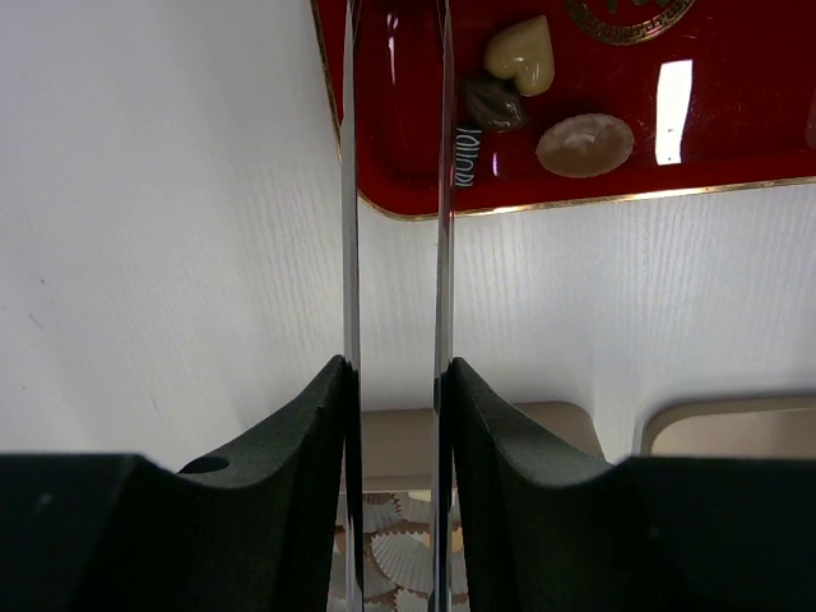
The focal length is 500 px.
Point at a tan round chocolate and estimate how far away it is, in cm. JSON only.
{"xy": [588, 145], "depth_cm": 19.8}
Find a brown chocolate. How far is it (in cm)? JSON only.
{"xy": [491, 101], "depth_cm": 20.0}
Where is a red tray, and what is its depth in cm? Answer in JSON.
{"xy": [749, 133], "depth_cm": 20.5}
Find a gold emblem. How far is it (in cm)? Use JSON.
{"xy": [590, 22], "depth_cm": 19.3}
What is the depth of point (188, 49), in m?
0.21
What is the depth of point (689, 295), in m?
0.24
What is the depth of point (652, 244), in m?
0.23
